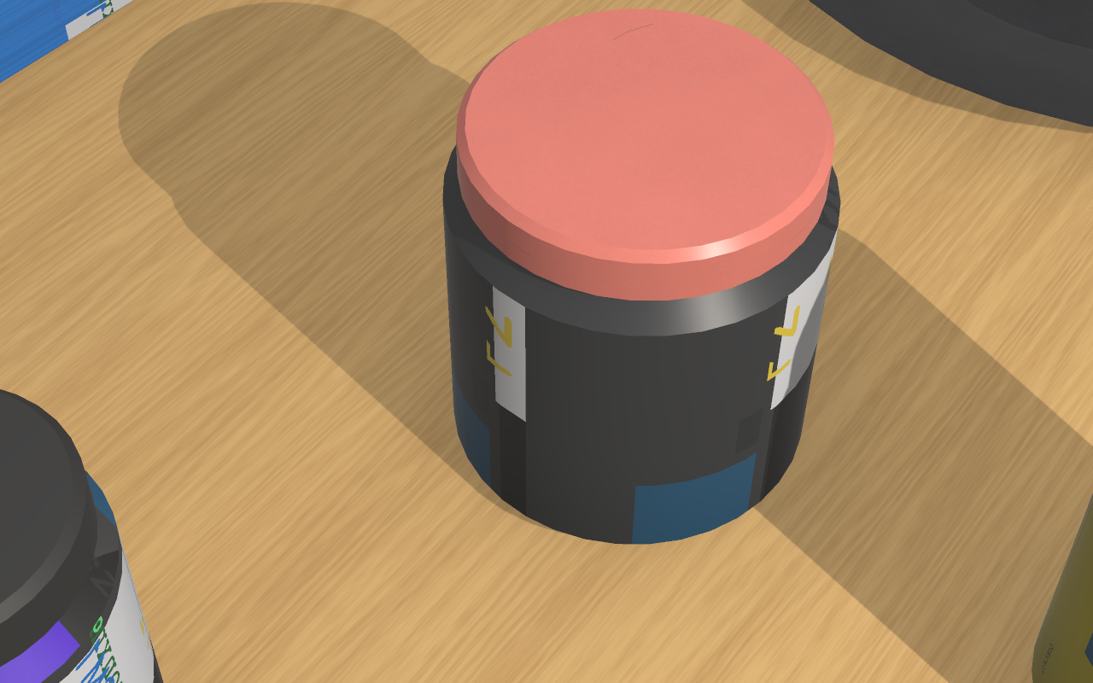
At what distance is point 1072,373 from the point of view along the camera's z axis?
474 millimetres

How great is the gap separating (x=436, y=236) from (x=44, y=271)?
10.9 cm

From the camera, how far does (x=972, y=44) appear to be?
54.6 cm

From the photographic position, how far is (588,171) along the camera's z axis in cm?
37.8

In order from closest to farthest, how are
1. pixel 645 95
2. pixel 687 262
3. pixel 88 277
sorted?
pixel 687 262, pixel 645 95, pixel 88 277

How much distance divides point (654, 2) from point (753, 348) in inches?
8.70

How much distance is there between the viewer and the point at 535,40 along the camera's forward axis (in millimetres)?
406

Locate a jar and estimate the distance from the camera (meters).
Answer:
[637,271], 0.364 meters

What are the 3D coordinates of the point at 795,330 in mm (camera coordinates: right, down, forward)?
(55, -2, 396)

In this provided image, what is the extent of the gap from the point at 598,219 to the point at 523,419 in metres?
0.061

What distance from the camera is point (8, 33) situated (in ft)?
1.778

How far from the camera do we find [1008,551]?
436 mm

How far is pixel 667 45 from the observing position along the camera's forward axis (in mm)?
406

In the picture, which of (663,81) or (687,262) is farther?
(663,81)

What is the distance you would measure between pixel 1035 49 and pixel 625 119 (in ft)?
0.701

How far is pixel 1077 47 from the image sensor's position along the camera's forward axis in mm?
557

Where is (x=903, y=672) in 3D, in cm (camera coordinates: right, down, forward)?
(8.2, 7.6, 41.4)

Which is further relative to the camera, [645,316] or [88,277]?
[88,277]
